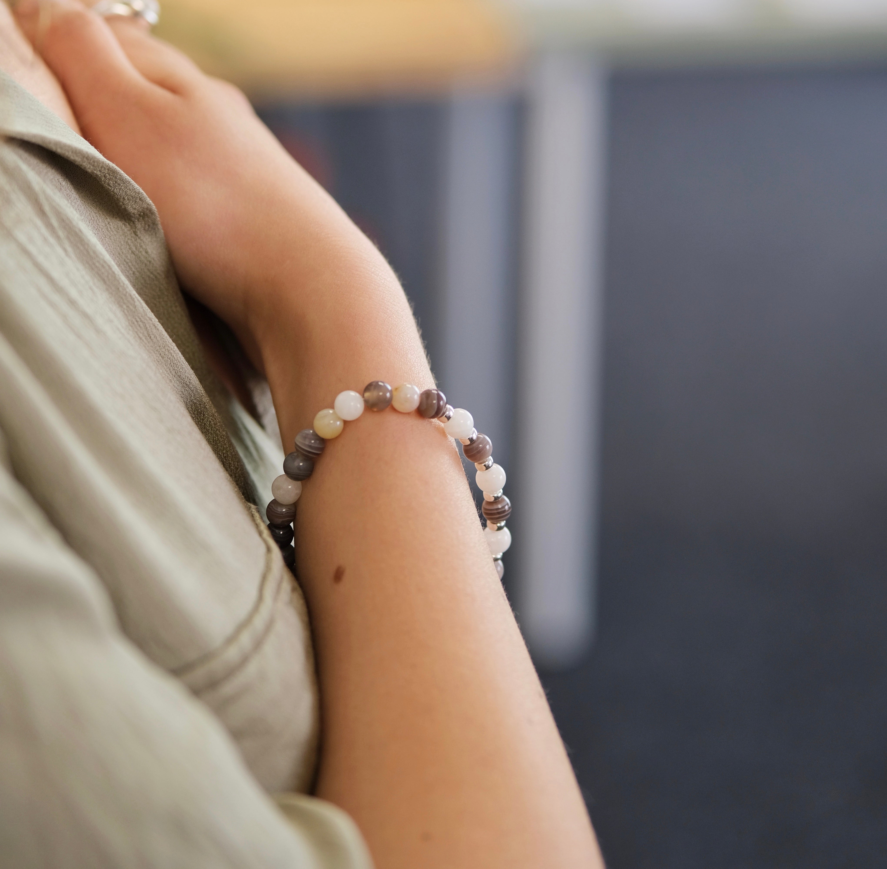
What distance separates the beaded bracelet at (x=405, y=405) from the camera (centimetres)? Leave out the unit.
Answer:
35.7
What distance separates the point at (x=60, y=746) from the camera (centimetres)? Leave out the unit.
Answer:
26.9
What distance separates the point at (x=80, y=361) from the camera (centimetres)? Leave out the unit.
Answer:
30.4
